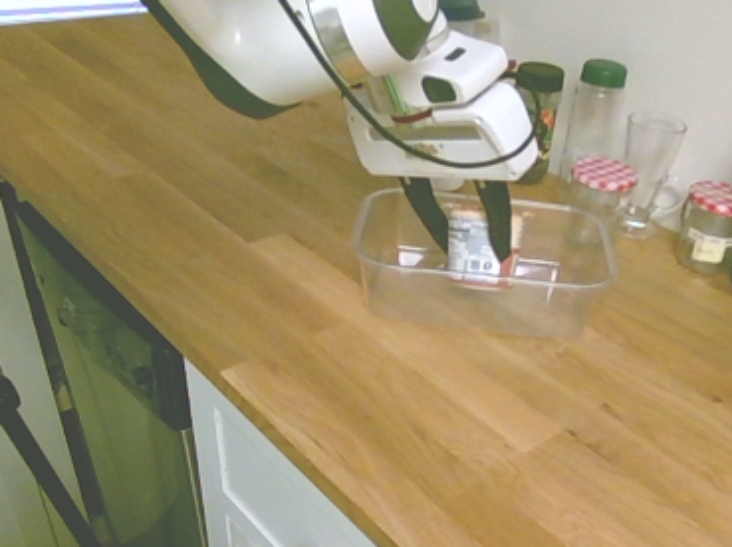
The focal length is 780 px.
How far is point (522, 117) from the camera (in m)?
0.654
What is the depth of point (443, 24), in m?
0.650
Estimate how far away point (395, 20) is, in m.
0.533
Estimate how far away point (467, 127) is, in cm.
66.7
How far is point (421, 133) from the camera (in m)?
0.707
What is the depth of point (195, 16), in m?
0.516
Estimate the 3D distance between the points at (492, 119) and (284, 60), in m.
0.173
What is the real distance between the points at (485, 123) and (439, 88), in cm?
4.6
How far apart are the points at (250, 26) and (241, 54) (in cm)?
2.0
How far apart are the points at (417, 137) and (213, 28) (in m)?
0.222
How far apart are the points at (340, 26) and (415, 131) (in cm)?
18.4
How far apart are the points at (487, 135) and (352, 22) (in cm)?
16.3
